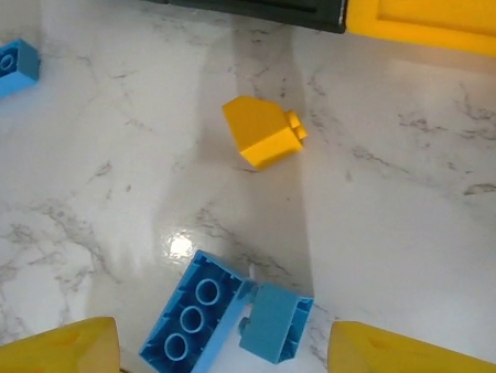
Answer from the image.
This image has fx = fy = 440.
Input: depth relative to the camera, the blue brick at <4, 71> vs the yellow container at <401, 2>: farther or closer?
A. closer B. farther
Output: B. farther
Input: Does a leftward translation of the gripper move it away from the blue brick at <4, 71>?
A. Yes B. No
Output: B. No
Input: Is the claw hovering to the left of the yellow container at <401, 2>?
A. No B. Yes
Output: B. Yes
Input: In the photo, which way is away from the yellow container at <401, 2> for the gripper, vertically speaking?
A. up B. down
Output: B. down
